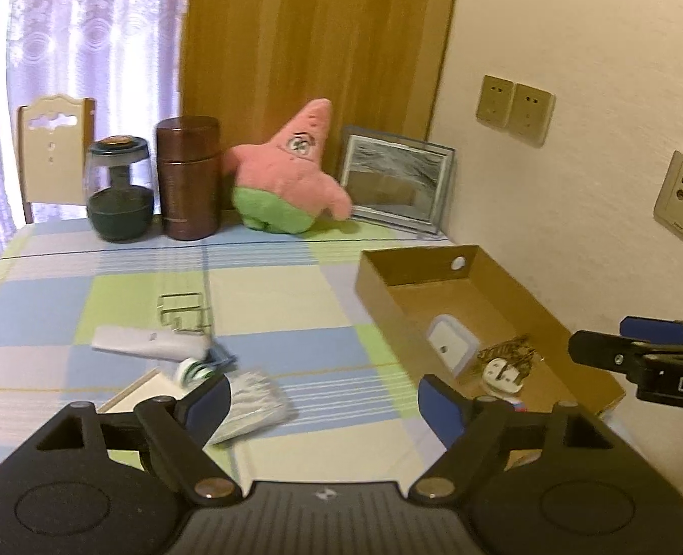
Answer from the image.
Prompt: Need depth of the surface at [448, 142] from the camera.
a: 102.4 centimetres
b: 70.7 centimetres
c: 48.8 centimetres
Response: b

Prompt: how much behind the surface at [155, 345] is the surface at [435, 115]
a: 19.5 centimetres
b: 10.6 centimetres
c: 36.0 centimetres
Response: c

Prompt: Quick one: depth of the surface at [575, 113]?
a: 20.7 centimetres
b: 42.4 centimetres
c: 87.0 centimetres
Response: b

Prompt: Give me the range from the camera to the surface at [494, 193].
a: 133.9 centimetres
b: 61.1 centimetres
c: 293.5 centimetres
Response: b

Prompt: Calculate the distance from the surface at [229, 182] to the surface at [155, 345].
a: 20.7 centimetres
b: 12.3 centimetres
c: 34.7 centimetres
d: 58.3 centimetres
Response: c

Prompt: What depth does the camera see the surface at [82, 324] at?
a: 38.8 centimetres
b: 18.6 centimetres
Response: a

Prompt: Tell me how far it is between the surface at [448, 142] and the surface at [435, 115].
a: 7.8 centimetres
b: 15.3 centimetres
Response: a

